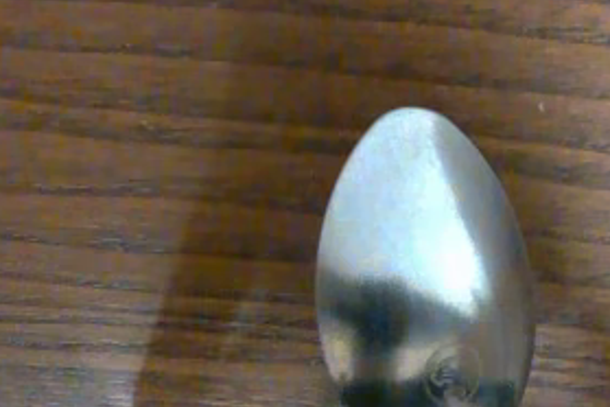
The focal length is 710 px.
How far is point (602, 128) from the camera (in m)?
0.09
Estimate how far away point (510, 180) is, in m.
0.09
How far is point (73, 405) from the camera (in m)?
0.10
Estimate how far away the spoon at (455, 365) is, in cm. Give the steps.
Actual size ≈ 2.3 cm
Endpoints: (329, 365), (530, 365)
Apparent size = 530 - 329 = 201 px
Depth = focal length × actual size / apparent size = 710 × 2.3 / 201 = 8.1 cm
